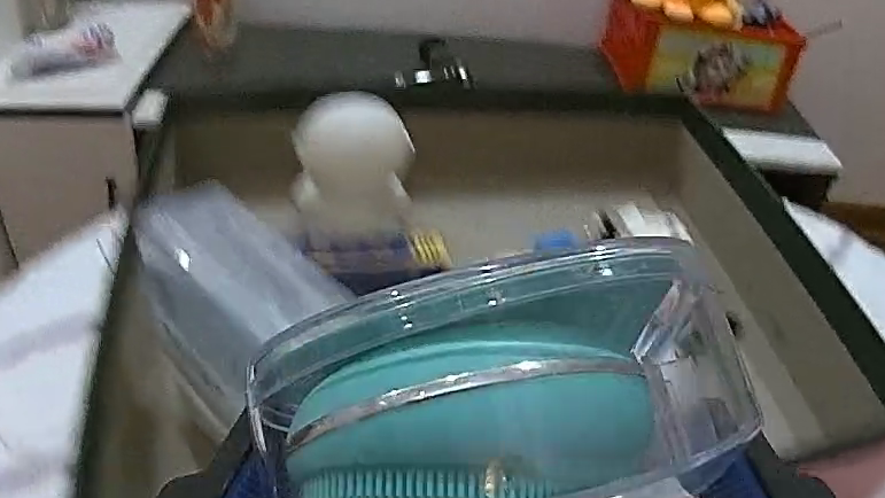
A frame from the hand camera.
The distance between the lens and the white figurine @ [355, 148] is 28.4cm.
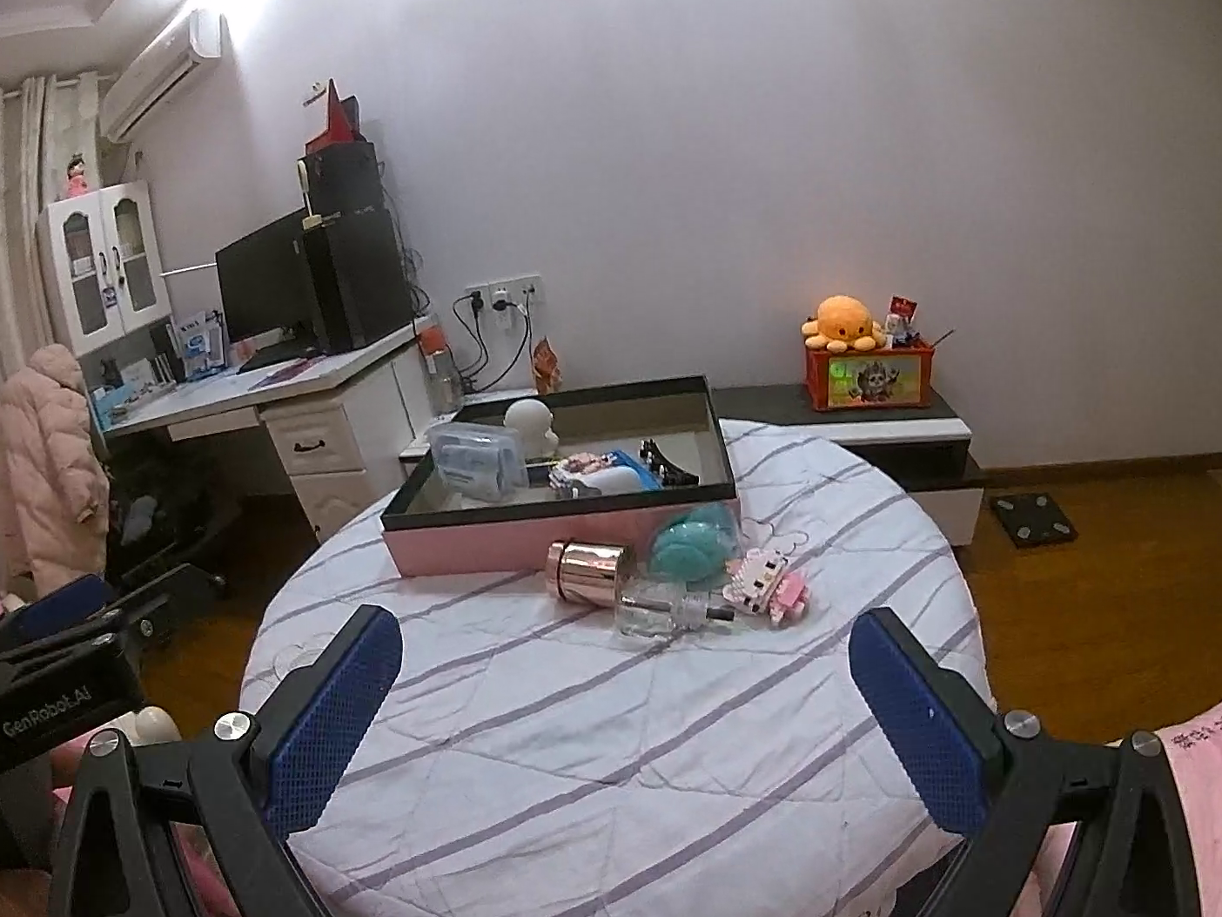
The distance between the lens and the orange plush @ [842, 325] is 120.0cm.
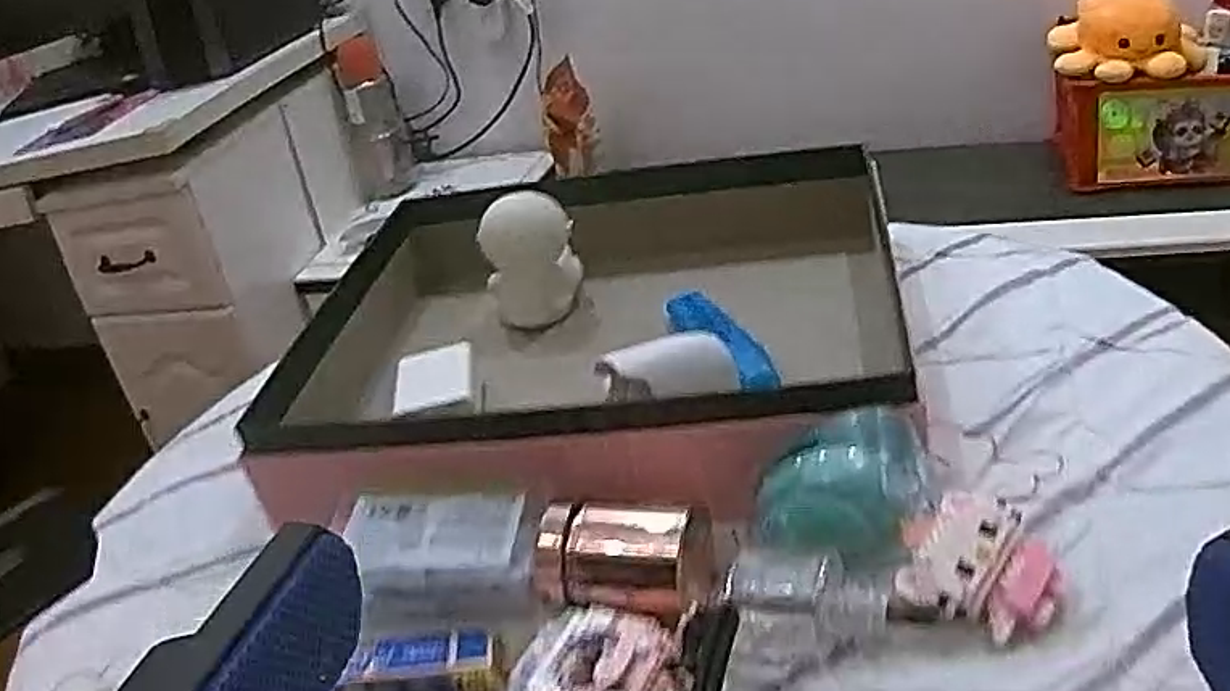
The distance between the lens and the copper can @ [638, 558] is 31.6cm.
